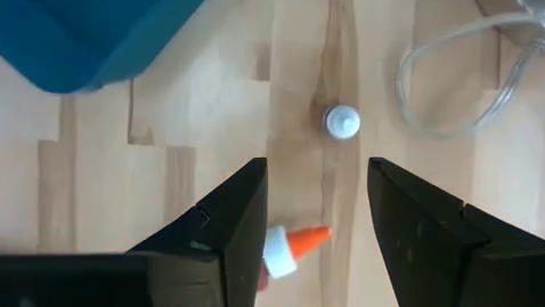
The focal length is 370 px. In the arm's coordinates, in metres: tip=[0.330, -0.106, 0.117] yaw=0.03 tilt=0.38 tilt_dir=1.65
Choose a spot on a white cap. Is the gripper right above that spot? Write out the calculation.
White cap: pixel (341, 118)
Spot straight below the gripper: (311, 148)
Gap right in the image ~ 0.014 m
Gap up in the image ~ 0.019 m
Image right, in the arm's axes = (cos(yaw), sin(yaw)) = (cos(0.03), sin(0.03)) = (1.000, 0.030)
Image up, in the arm's axes = (-sin(yaw), cos(yaw)) = (-0.030, 1.000)
Move = gap right * image right + gap up * image up = 0.014 * (1.000, 0.030) + 0.019 * (-0.030, 1.000) = (0.013, 0.019) m
Goal = tip + move = (0.330, -0.106) + (0.013, 0.019) = (0.343, -0.087) m
Distance to move = sqrt(0.013**2 + 0.019**2) = 0.023 m
Lined up (within 0.02 m)? 0.023 >= 0.02, so no
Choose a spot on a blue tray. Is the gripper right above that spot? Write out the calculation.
Blue tray: pixel (78, 13)
Spot straight below the gripper: (311, 148)
Gap right in the image ~ -0.146 m
Gap up in the image ~ 0.083 m
Image right, in the arm's axes = (cos(yaw), sin(yaw)) = (cos(0.03), sin(0.03)) = (1.000, 0.030)
Image up, in the arm's axes = (-sin(yaw), cos(yaw)) = (-0.030, 1.000)
Move = gap right * image right + gap up * image up = -0.146 * (1.000, 0.030) + 0.083 * (-0.030, 1.000) = (-0.148, 0.079) m
Goal = tip + move = (0.330, -0.106) + (-0.148, 0.079) = (0.182, -0.027) m
Distance to move = sqrt((-0.148)**2 + 0.079**2) = 0.168 m
Lined up (within 0.02 m)? 0.168 >= 0.02, so no
